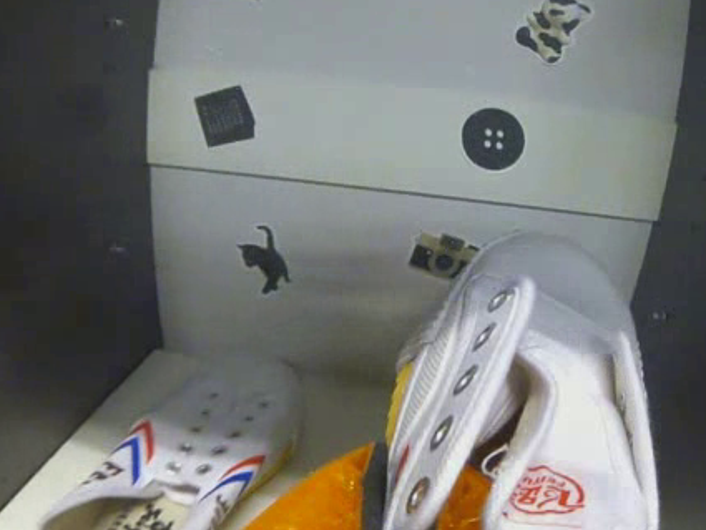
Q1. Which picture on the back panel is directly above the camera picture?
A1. The picture of a round black button with four holes is above the camera picture.

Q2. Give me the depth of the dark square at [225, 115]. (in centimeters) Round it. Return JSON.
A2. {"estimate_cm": 34}

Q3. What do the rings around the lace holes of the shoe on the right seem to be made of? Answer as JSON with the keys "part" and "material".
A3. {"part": "lace hole rings", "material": "metal"}

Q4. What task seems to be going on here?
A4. Handling a pair of shoes

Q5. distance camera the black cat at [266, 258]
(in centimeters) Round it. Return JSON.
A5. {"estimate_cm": 37}

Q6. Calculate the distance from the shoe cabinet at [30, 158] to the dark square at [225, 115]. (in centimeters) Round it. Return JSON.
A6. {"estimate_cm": 14}

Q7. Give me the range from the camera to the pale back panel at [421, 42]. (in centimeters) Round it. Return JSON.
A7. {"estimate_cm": 30}

